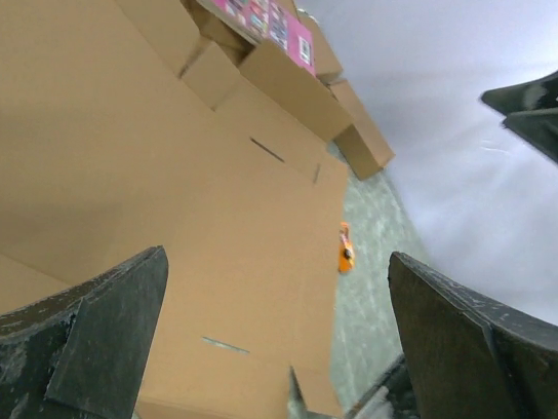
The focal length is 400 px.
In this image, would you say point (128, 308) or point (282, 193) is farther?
point (282, 193)

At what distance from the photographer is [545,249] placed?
746 millimetres

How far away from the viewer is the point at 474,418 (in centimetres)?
8.7

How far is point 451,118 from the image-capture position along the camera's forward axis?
81.2 centimetres

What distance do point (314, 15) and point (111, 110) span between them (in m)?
0.733

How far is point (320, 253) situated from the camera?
543 millimetres

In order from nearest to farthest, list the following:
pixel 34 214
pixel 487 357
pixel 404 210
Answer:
pixel 487 357, pixel 34 214, pixel 404 210

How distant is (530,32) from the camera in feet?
2.318

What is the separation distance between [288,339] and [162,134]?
0.272 meters

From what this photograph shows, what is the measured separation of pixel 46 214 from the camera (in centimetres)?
30.2

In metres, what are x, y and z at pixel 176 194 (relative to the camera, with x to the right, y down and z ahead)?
(-0.105, -0.015, 0.415)

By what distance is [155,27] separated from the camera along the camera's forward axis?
40.7cm

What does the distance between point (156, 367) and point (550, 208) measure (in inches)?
28.68

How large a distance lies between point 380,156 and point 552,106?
30.4 centimetres

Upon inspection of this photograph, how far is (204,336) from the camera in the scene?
39.8 cm

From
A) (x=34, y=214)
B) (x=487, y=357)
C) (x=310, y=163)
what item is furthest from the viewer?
(x=310, y=163)

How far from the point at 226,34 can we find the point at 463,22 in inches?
20.62

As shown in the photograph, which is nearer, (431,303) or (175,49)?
(431,303)

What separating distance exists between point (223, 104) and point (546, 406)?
0.474 meters

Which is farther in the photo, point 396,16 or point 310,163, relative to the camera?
point 396,16

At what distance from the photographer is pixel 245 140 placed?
1.680ft

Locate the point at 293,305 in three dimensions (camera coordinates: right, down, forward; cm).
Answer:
(1.8, 11.7, 49.2)

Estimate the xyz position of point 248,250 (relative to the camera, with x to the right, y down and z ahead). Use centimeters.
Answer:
(-3.5, 4.7, 46.8)
